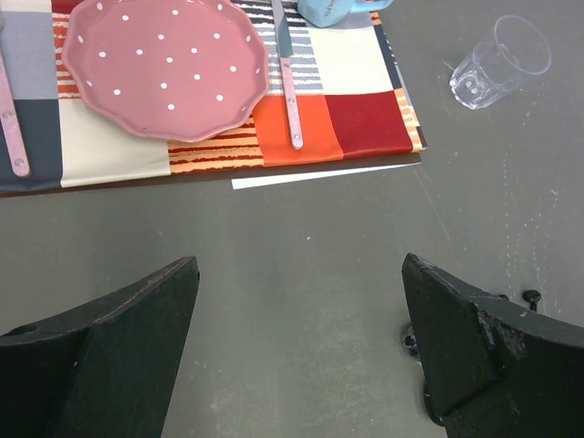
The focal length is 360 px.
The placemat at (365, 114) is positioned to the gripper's right.
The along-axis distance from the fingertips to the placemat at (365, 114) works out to 11.4 in.
